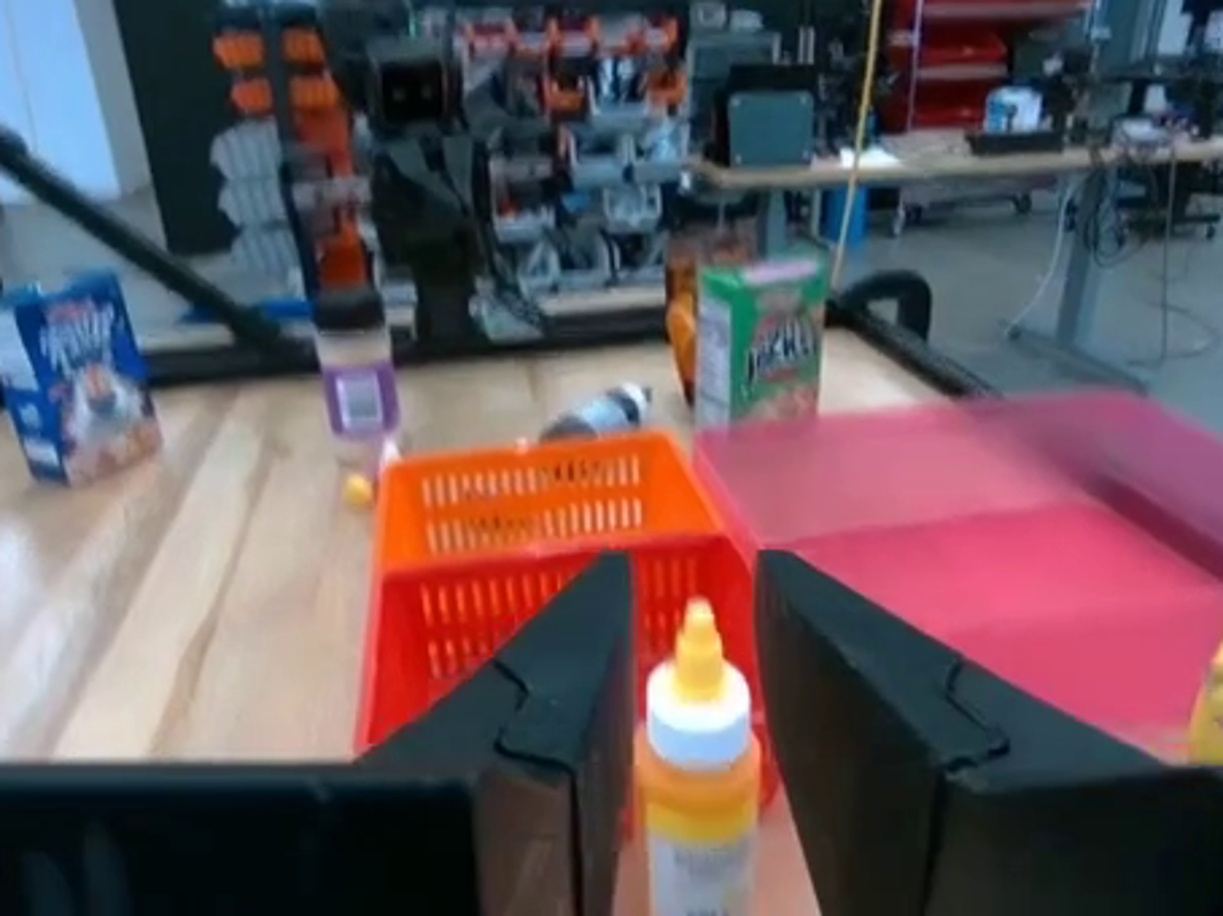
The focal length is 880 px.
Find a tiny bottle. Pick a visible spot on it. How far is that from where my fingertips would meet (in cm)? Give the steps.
Where the fingertips would meet: pixel (693, 586), depth ≈ 10.9 cm
Tiny bottle: pixel (351, 335), depth ≈ 54.7 cm
Ahead = object depth − fingertip depth = 54.7 − 10.9 = 43.8 cm
Right of the fingertips ≈ -17.2 cm
Down from the fingertips ≈ -8.2 cm
Distance = √(ahead² + right² + down²) = √(43.8² + (-17.2)² + (-8.2)²) = 47.8 cm
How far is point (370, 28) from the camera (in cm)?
58.2
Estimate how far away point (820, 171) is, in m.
2.257
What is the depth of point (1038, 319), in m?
3.252
